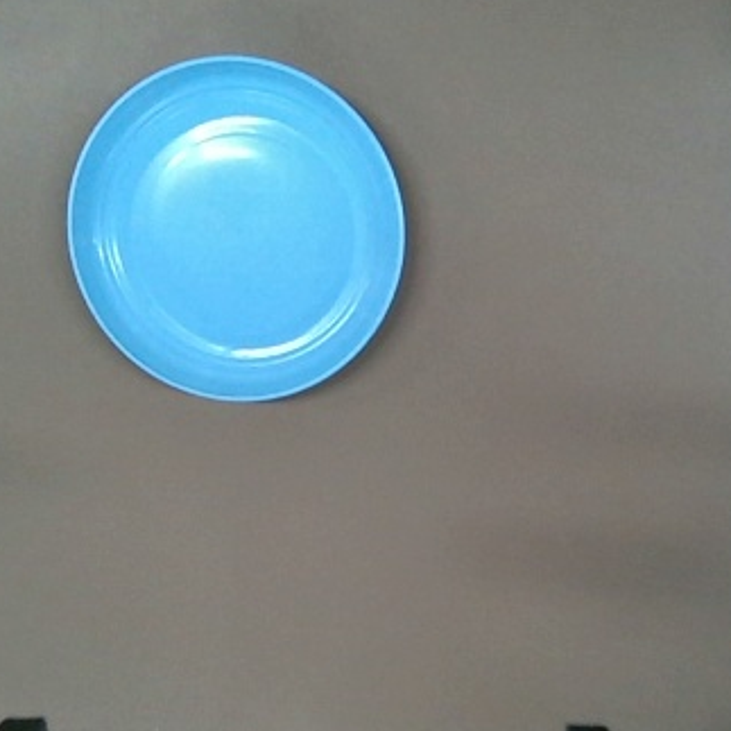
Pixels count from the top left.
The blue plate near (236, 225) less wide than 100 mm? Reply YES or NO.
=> NO
